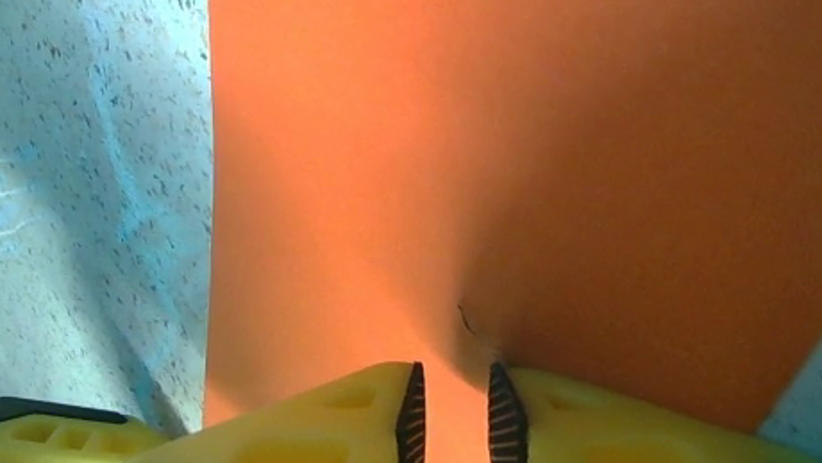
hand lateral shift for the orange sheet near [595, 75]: Right by 1.2 centimetres
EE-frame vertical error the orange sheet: Up by 4.7 centimetres
